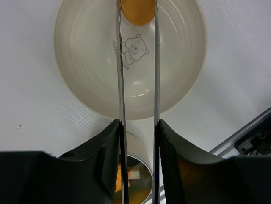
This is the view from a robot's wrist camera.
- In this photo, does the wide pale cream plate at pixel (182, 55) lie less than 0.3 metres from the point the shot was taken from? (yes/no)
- Yes
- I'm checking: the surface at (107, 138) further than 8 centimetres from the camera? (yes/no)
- Yes
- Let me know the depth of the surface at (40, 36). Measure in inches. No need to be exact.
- 9 inches
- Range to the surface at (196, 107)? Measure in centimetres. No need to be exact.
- 28 centimetres
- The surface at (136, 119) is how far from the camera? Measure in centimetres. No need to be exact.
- 25 centimetres
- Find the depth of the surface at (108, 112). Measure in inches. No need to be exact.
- 10 inches
